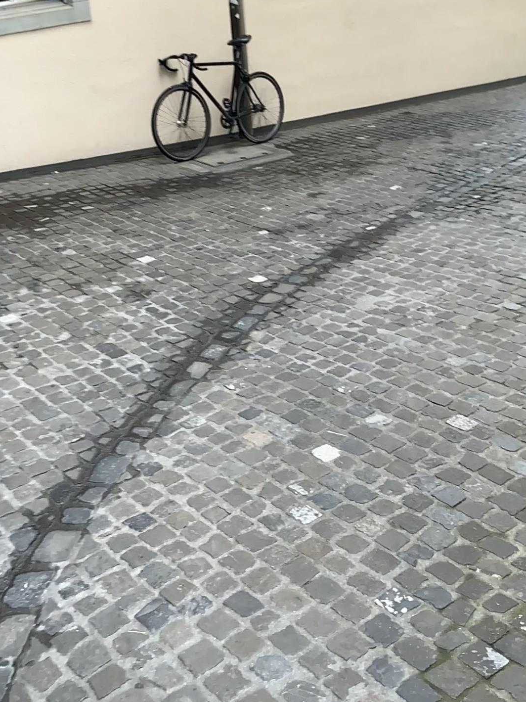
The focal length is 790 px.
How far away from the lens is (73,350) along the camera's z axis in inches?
149

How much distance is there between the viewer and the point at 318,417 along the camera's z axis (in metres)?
3.14

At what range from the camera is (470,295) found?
422 centimetres

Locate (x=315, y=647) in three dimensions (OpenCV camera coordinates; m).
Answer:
(0.13, 0.75, 2.02)

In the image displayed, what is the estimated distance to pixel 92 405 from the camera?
10.9 feet

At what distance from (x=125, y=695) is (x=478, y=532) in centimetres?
115

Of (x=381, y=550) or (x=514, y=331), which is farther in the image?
(x=514, y=331)

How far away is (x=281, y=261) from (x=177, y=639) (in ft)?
9.73

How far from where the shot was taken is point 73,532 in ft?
8.33

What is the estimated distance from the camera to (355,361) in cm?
357

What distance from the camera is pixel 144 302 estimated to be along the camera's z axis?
169 inches

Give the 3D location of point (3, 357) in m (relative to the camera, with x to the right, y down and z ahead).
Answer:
(-1.23, 0.03, 3.72)

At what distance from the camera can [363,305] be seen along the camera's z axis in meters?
4.15

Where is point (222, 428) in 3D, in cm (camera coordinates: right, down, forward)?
(-16, 30, 311)

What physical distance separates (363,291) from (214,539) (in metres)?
2.19

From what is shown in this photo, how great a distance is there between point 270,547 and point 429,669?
2.09 feet

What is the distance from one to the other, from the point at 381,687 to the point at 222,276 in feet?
9.90

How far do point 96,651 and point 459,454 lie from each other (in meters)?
1.44

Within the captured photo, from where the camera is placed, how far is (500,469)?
274 cm
